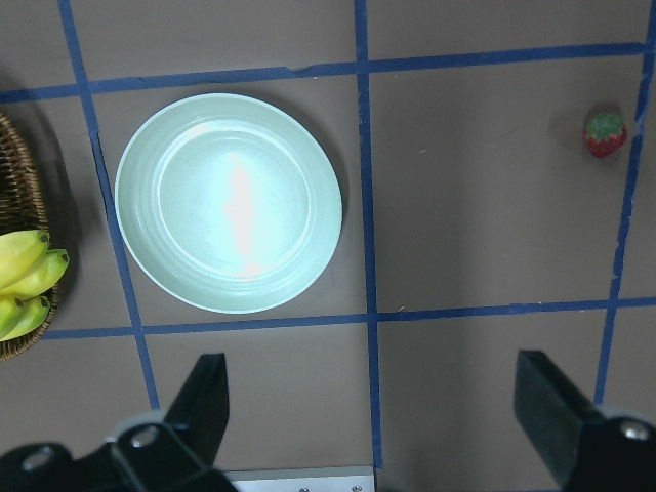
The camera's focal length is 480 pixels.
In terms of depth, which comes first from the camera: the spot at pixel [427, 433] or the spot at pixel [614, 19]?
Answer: the spot at pixel [614, 19]
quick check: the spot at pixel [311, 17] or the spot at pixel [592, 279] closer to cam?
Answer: the spot at pixel [311, 17]
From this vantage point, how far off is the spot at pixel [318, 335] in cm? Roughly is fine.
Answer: 49 cm
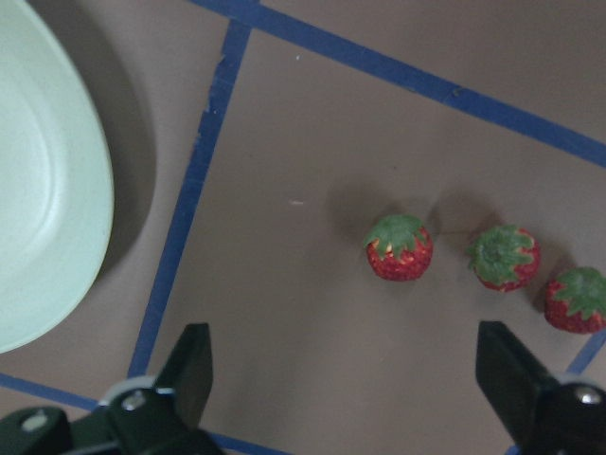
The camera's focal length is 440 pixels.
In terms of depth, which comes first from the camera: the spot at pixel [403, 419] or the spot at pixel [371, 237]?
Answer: the spot at pixel [371, 237]
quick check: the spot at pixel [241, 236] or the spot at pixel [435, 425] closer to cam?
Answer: the spot at pixel [241, 236]
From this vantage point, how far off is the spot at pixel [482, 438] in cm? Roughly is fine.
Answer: 28 cm
